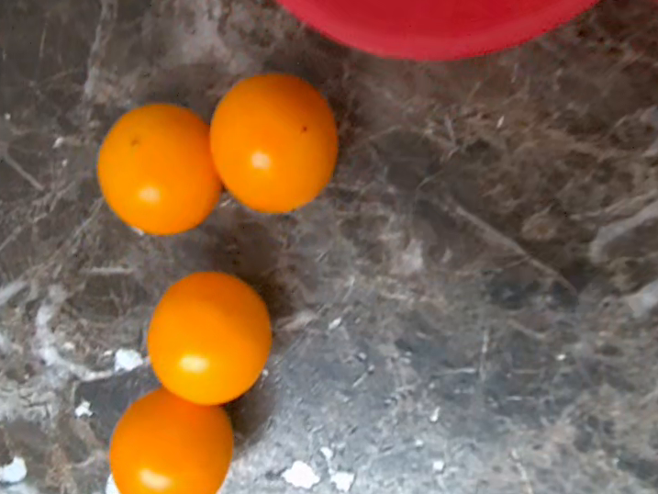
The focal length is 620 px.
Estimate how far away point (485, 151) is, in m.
0.167
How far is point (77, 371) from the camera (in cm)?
20.0
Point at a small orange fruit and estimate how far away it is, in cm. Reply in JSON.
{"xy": [274, 134], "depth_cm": 15.0}
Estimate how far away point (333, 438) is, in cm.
18.1
